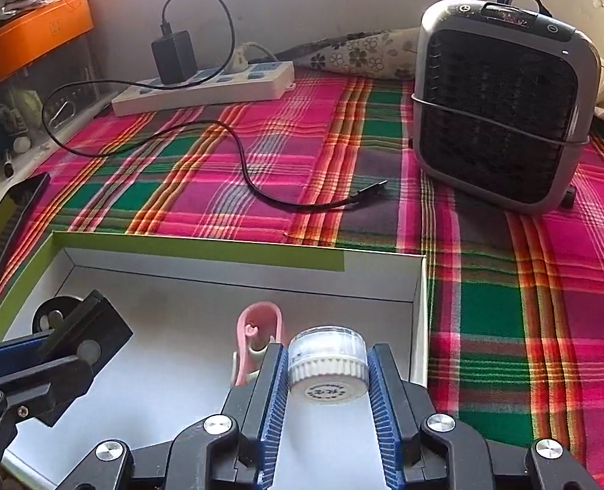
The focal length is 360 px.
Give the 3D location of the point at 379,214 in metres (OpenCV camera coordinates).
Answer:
(0.050, -0.020, 0.230)

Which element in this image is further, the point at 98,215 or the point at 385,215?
the point at 98,215

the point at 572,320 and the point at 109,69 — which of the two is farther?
the point at 109,69

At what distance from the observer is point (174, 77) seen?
0.420 meters

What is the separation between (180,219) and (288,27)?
0.351 meters

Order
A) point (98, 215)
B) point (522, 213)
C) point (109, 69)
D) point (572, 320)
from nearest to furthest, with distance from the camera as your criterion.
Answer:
1. point (572, 320)
2. point (522, 213)
3. point (98, 215)
4. point (109, 69)

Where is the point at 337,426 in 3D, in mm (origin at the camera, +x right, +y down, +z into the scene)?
(14, 77, 140)

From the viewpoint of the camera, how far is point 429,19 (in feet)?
0.591

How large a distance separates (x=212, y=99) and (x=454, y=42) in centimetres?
30.8

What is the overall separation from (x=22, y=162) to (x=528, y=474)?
0.640 metres

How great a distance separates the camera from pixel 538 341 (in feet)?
0.500

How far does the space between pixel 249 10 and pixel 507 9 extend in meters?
0.397

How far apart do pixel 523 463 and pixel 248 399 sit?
0.071 metres

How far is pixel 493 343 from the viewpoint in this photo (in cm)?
15.7

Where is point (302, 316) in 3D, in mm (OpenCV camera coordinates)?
(0, 36, 181)

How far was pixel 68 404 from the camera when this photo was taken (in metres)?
0.127

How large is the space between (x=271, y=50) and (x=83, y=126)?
30.7 centimetres

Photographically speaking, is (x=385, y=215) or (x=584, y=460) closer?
(x=584, y=460)

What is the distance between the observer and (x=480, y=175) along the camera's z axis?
0.211 m

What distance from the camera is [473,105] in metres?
0.190

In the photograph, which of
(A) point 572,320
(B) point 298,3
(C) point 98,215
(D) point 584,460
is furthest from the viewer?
(B) point 298,3

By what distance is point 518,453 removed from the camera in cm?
6.3

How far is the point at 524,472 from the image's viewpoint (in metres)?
0.057
